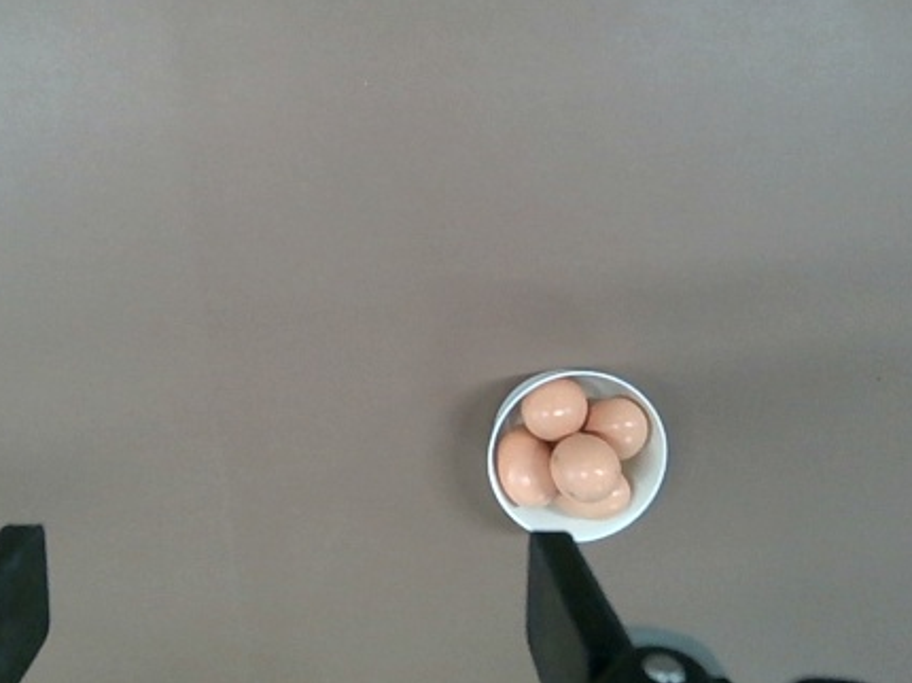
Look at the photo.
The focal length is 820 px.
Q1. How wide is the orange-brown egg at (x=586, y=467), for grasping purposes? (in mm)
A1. 43

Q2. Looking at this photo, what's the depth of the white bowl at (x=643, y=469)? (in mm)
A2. 547

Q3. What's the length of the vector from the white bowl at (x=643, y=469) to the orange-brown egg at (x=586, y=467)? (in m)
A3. 0.058

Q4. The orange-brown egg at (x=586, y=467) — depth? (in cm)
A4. 51.5

